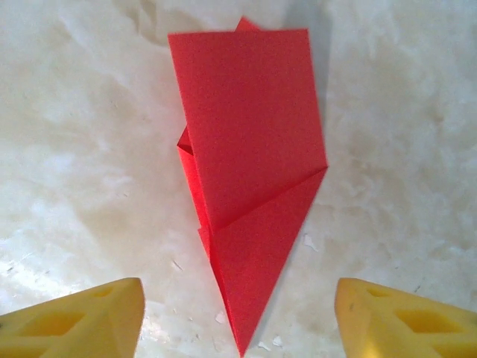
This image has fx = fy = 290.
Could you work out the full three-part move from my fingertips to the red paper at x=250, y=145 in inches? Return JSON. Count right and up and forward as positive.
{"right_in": 0, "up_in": 1, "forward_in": 4}
